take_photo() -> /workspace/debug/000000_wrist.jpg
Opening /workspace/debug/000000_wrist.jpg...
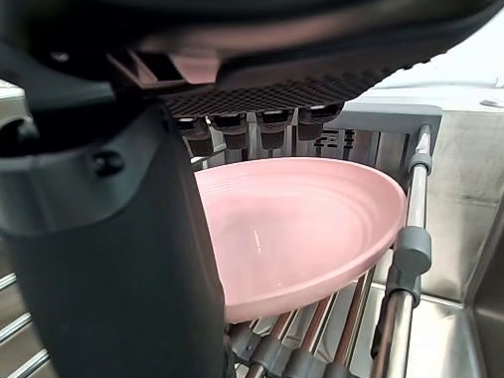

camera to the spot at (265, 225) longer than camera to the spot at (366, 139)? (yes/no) no
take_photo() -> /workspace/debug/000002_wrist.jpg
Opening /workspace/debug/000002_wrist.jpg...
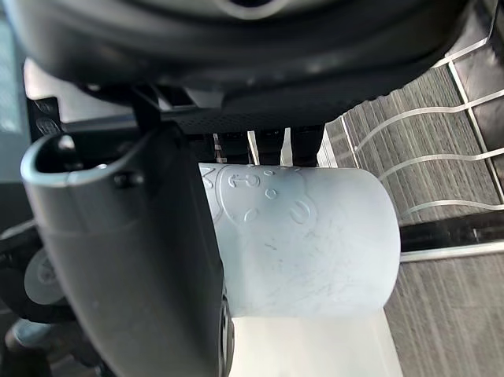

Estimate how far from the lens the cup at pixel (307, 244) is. Somewhere near 8.5 cm.
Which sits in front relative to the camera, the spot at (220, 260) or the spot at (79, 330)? That's the spot at (220, 260).
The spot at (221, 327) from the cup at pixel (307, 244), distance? The distance is about 3.9 cm.
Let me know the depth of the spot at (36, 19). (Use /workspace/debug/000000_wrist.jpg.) Approximately 4.3 cm.
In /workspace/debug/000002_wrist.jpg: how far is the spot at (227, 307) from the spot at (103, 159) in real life roughly 6.0 cm
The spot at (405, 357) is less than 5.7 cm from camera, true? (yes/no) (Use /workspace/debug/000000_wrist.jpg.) no
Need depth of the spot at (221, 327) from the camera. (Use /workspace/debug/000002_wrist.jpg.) It's roughly 7.0 cm from the lens.
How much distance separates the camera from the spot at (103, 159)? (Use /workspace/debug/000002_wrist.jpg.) 4.7 cm.
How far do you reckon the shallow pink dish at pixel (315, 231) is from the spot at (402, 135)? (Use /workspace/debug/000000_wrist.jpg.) It's about 12.1 cm.
